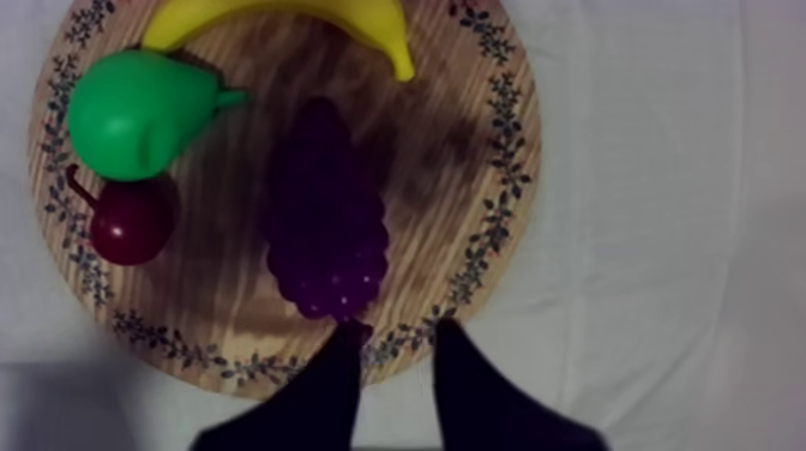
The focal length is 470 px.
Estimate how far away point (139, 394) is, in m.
0.260
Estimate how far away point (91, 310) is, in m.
0.227
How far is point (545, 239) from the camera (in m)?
0.303
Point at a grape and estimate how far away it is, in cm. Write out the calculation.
Location: (326, 228)
Edges: (326, 100), (326, 316)
Apparent size = 316 - 100 = 216 px
True size ≈ 10.9 cm
Distance = focal length * true size / apparent size = 470 * 10.9 / 216 = 23.7 cm
